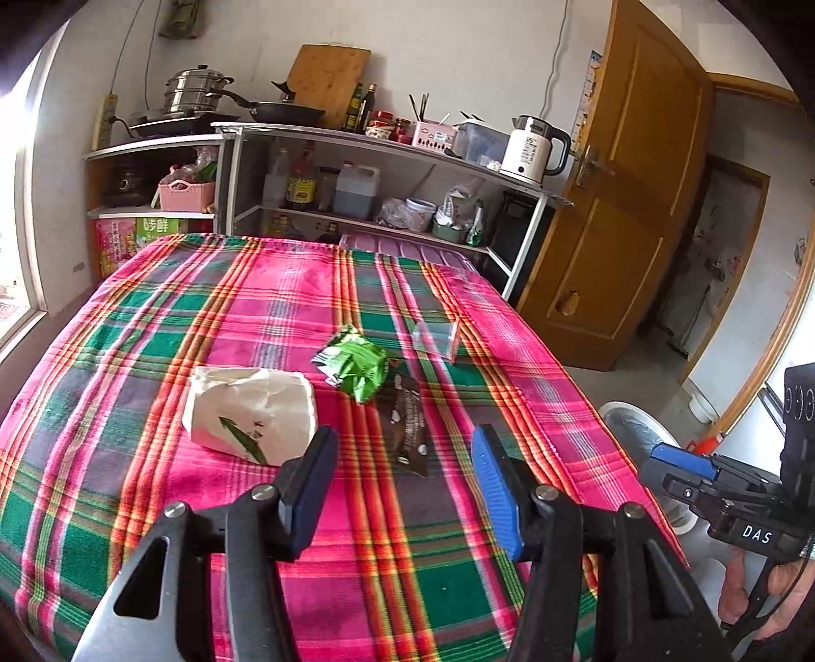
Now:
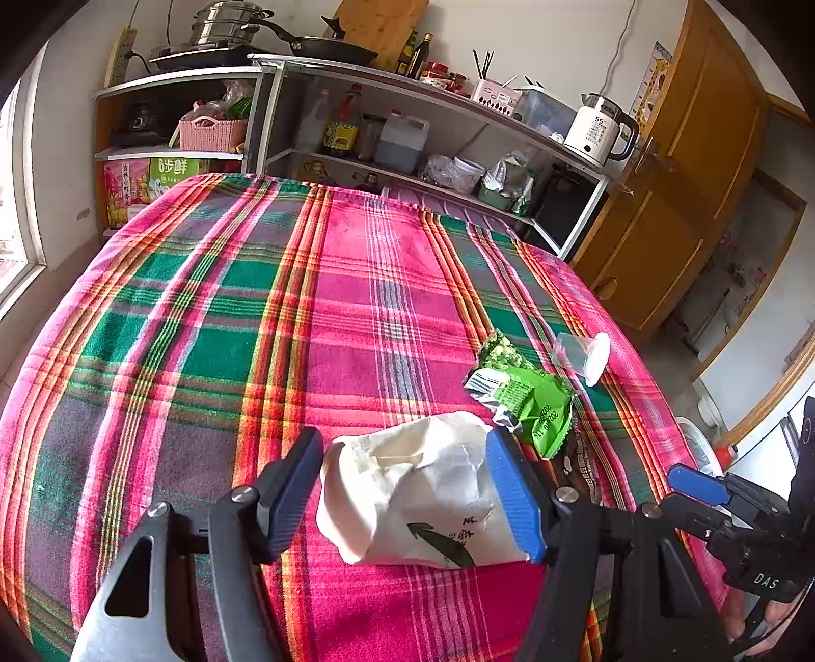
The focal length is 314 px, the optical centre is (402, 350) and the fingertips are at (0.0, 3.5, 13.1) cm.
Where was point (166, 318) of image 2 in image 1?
[136, 327]
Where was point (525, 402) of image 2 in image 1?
[346, 364]
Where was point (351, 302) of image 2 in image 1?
[250, 315]
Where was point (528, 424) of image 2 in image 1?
[348, 381]
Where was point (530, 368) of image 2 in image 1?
[360, 344]
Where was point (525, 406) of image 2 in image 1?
[346, 367]
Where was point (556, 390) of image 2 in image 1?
[372, 354]
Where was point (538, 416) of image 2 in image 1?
[357, 374]
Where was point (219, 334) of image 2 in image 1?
[164, 335]
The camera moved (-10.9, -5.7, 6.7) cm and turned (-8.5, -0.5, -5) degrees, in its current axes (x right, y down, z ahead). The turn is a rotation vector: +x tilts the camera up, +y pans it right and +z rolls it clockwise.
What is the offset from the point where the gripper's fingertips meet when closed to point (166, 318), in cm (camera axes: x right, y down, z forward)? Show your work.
Same point in image 1: (136, 327)
Lens distortion: too large to triangulate
Depth by eye ≈ 14.7 cm
Right of the camera ≈ -14.0 cm
Down from the camera ≈ -1.9 cm
From the fingertips = (right, down, depth) - fingertips = (-14.0, -1.9, 14.7) - (0.0, 3.5, 13.1) = (-14.0, -5.4, 1.6) cm
Between the fingers? no
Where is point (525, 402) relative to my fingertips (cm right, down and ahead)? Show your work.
Same point in image 1: (346, 364)
Lens distortion: small
Corrected for the turn = (346, 364) rotated by (8.5, 0.5, 5) degrees = (350, 313)
Shift in x = 350 - 525 = -175 px
Pixels from centre = 350 - 402 = -52 px
Depth = (focal length * move right - pixels from centre * move ahead) / shift = (314 * (-10.9) - (-52) * 6.7) / (-175) = (-3422.6 - (-348.4)) / (-175) = -3074.2 / (-175) = 17.6 cm
Right of the camera ≈ 7.3 cm
Down from the camera ≈ 3.1 cm
From the fingertips = (right, down, depth) - fingertips = (7.3, 3.1, 17.6) - (0.0, 3.5, 13.1) = (7.3, -0.4, 4.5) cm
Between the fingers? no
